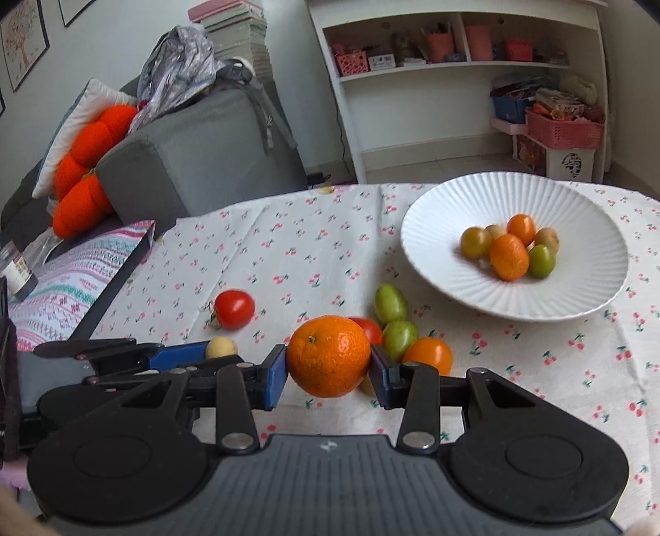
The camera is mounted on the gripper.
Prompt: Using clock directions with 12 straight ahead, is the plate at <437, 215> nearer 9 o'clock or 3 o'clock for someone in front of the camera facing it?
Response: 9 o'clock

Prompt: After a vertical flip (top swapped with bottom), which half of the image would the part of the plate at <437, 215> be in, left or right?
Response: Right

